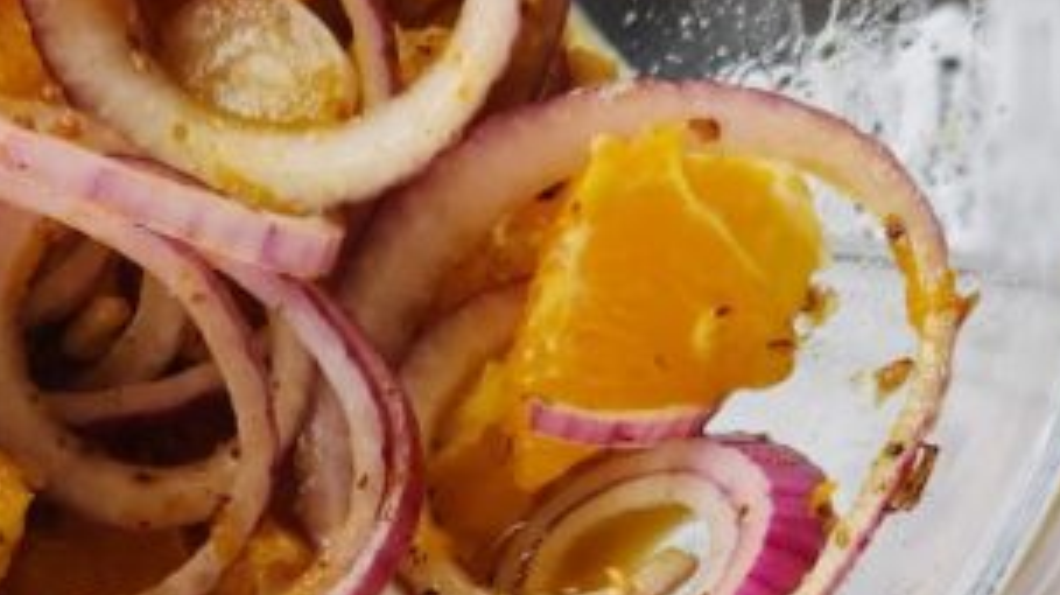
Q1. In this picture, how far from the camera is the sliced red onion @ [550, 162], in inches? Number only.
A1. 20.3

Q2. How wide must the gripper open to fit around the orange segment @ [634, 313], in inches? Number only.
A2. 1.0

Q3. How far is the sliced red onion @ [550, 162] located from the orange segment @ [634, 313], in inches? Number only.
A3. 0.8

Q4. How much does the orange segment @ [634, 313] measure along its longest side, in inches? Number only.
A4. 2.0

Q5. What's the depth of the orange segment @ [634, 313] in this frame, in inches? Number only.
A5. 20.0

